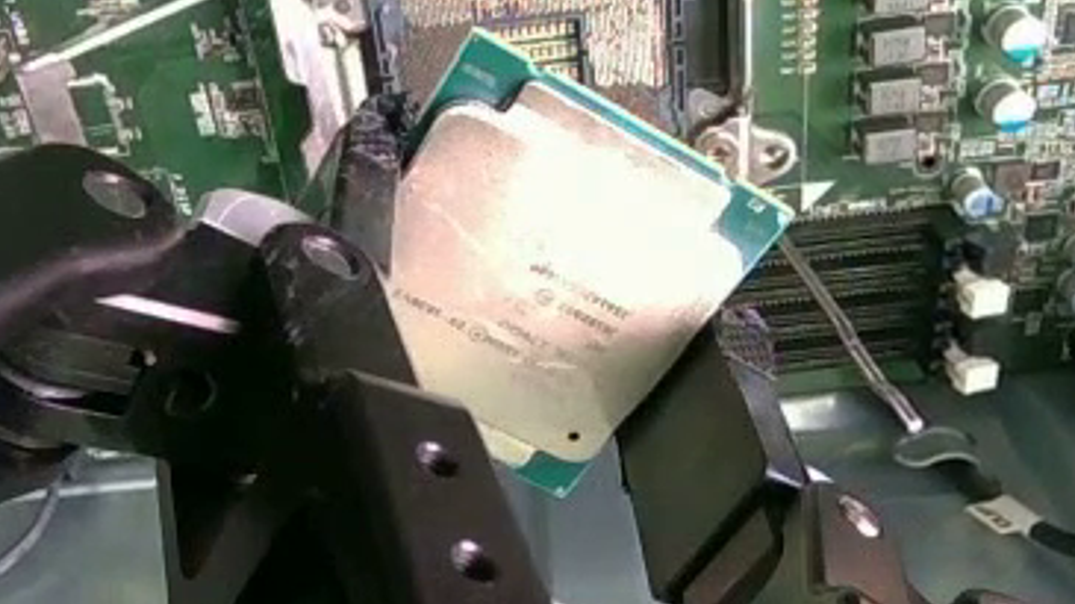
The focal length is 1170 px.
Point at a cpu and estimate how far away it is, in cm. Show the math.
Location: (549, 302)
Edges: (399, 185), (680, 354)
Apparent size = √((680 - 399)² + (354 - 185)²) = 328 px
Actual size ≈ 4.1 cm
Depth = focal length · actual size / apparent size = 1170 · 4.1 / 328 = 14.6 cm
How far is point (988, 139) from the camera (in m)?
0.24
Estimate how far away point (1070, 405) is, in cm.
26.1
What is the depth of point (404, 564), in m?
0.08
